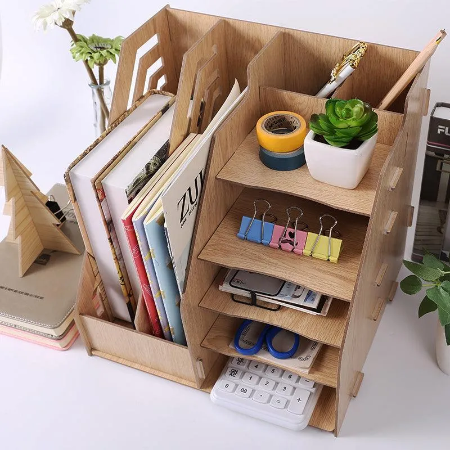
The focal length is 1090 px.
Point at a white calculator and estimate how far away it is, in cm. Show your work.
Position in the image: (266, 392)
Endpoints: (217, 380), (314, 406)
Size in pixels = sqrt((314 - 217)^2 + (406 - 380)^2) = 100 px
True size: about 9.0 cm
Distance from the camera = focal length * true size / size in pixels = 1090 * 9.0 / 100 = 98.1 cm
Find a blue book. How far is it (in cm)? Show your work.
Position in the image: (164, 270)
Endpoints: (155, 202), (180, 343)
Size in pixels = sqrt((180 - 155)^2 + (343 - 202)^2) = 143 px
True size: about 12.3 cm
Distance from the camera = focal length * true size / size in pixels = 1090 * 12.3 / 143 = 93.8 cm
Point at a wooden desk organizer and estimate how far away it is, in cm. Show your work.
Position in the image: (248, 179)
Endpoints: (275, 27), (312, 422)
Size in pixels = sqrt((312 - 275)^2 + (422 - 27)^2) = 397 px
True size: about 35.0 cm
Distance from the camera = focal length * true size / size in pixels = 1090 * 35.0 / 397 = 96.1 cm
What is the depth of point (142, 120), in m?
0.98
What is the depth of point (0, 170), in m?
1.02
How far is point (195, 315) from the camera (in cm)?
96.1
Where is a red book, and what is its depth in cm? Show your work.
Position in the image: (142, 275)
Endpoints: (126, 216), (159, 336)
Size in pixels = sqrt((159 - 126)^2 + (336 - 216)^2) = 124 px
True size: about 10.9 cm
Distance from the camera = focal length * true size / size in pixels = 1090 * 10.9 / 124 = 95.8 cm
